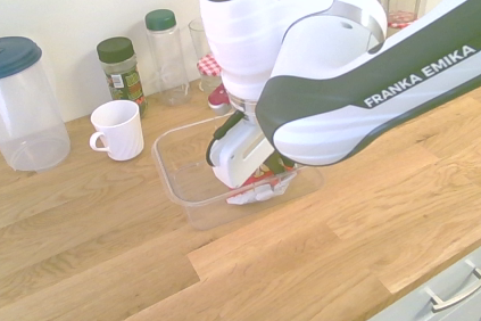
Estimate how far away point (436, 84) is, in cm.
30.7
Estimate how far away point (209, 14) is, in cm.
41.3
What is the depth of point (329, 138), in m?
0.36
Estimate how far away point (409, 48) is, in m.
0.29
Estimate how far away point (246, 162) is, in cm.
55.1
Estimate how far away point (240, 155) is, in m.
0.53
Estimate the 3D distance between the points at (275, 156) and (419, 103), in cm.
31.4
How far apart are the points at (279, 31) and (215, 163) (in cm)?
18.3
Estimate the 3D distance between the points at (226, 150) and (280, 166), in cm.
15.1
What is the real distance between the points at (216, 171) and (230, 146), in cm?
5.1
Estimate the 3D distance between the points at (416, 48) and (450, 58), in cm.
2.2
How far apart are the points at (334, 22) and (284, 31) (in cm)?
5.3
